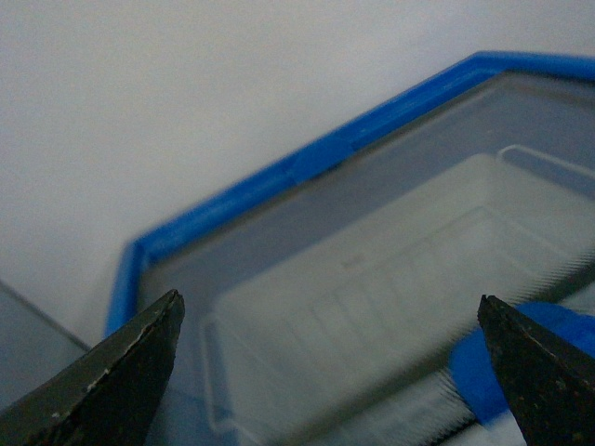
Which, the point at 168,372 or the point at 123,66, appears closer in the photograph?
the point at 168,372

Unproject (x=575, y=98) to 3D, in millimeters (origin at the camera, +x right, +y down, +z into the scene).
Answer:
(274, -128, 362)

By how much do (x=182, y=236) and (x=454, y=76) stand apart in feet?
1.288

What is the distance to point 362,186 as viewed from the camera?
1.279 feet

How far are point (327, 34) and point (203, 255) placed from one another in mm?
286

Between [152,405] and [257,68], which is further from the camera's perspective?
[257,68]

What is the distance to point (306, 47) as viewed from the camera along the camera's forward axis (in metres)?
0.421

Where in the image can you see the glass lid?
(390, 269)

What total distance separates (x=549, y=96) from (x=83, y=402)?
46.6 cm

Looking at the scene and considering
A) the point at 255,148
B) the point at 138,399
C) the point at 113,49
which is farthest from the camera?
the point at 255,148

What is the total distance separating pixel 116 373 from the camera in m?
0.069

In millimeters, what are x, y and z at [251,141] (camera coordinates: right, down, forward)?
(-56, -108, 460)

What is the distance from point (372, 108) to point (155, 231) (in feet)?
1.039

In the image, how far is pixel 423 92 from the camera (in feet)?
1.528

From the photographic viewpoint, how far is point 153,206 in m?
0.467

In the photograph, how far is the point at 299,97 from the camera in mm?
449

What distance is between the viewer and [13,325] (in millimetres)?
468

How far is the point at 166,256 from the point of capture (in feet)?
1.399
